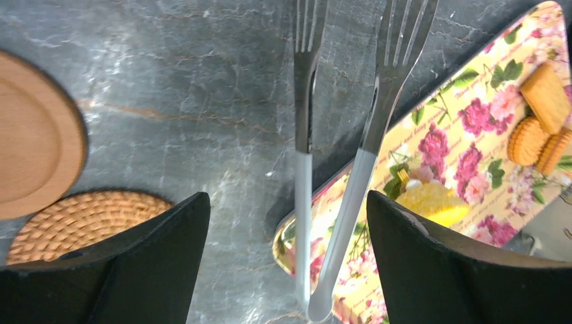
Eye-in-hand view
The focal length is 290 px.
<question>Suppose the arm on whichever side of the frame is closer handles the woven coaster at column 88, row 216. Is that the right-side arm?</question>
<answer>no</answer>
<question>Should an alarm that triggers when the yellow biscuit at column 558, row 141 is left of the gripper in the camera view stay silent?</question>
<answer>yes</answer>
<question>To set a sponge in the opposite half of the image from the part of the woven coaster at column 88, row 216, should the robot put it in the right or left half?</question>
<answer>right</answer>
